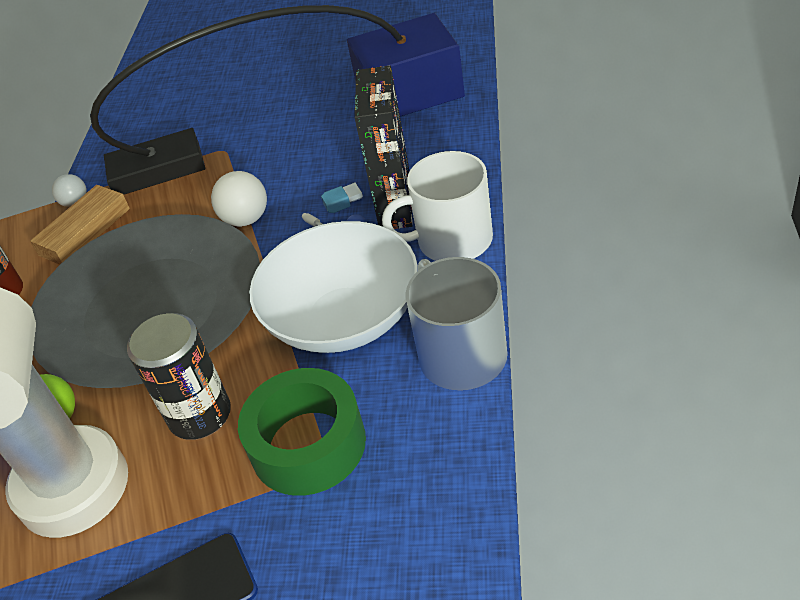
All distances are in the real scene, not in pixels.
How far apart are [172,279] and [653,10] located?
7.094ft

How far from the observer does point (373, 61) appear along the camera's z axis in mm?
1193

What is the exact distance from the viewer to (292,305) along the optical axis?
1.01 metres

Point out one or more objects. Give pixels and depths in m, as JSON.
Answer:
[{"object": "box", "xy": [382, 142], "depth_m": 0.995}]

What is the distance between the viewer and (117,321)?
1.04 meters

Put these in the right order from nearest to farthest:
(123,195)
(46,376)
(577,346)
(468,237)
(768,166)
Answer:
(46,376) → (468,237) → (123,195) → (577,346) → (768,166)

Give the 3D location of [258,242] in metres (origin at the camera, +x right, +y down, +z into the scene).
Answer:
(-0.171, -0.069, 1.106)

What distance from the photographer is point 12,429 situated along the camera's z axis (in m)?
0.77

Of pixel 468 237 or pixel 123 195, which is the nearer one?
pixel 468 237

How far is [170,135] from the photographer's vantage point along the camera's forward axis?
4.064 ft

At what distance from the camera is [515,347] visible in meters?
1.94

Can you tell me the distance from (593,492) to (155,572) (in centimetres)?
104.8

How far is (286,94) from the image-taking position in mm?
1322

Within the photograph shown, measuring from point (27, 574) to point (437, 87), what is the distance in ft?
2.52

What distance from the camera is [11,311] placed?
75.1cm

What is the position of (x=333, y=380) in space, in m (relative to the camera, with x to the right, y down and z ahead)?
(-0.063, 0.077, 0.875)

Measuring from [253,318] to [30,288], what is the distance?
30.0cm

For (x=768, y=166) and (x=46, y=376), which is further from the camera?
(x=768, y=166)
